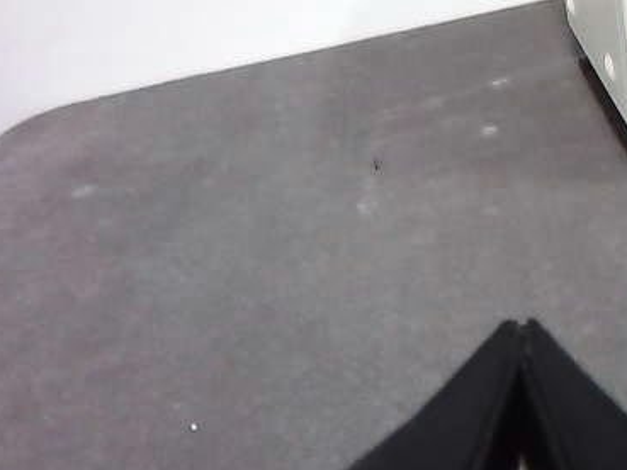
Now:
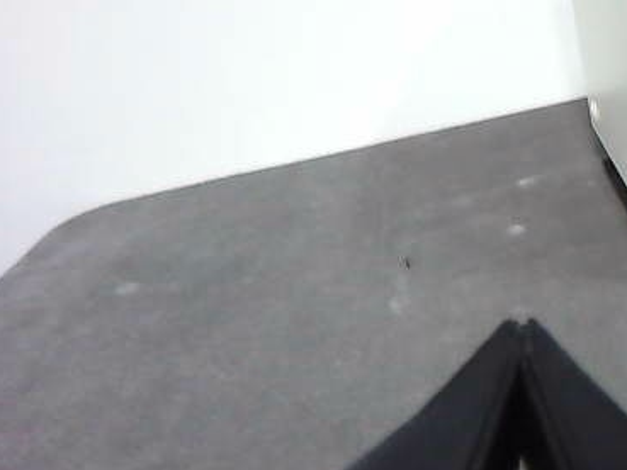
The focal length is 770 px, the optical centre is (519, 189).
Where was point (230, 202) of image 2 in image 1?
[189, 104]
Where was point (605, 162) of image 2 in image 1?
[581, 61]
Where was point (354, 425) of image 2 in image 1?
[321, 325]
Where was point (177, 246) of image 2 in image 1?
[135, 149]
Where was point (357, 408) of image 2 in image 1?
[324, 309]
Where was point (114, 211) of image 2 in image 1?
[68, 114]
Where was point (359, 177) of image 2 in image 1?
[325, 78]
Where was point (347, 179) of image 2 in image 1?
[312, 80]
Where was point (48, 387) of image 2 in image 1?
[2, 291]
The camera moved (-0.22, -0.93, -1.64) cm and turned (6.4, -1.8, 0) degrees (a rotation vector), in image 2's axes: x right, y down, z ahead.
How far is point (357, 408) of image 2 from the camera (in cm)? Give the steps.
In image 1: (324, 309)
Lens distortion: small
Corrected for the turn = (324, 309) rotated by (-6.4, 1.8, 0) degrees = (345, 398)
Disparity in x = 345 − 357 = -12 px
Pixels from centre = 345 − 519 = -174 px
Depth = (focal length × move right − pixels from centre × move ahead) / disparity = (770 × (-0.22) − (-174) × (-1.64)) / (-12) = (-169.4 − 285.36) / (-12) = -454.76 / (-12) = 37.9 cm
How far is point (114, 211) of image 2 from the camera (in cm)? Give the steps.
In image 1: (68, 114)
Lens distortion: small
Corrected for the turn = (68, 114) rotated by (-6.4, 1.8, 0) degrees = (102, 201)
Disparity in x = 102 − 114 = -12 px
Pixels from centre = 102 − 519 = -417 px
Depth = (focal length × move right − pixels from centre × move ahead) / disparity = (770 × (-0.22) − (-417) × (-1.64)) / (-12) = (-169.4 − 683.88) / (-12) = -853.28 / (-12) = 71.1 cm
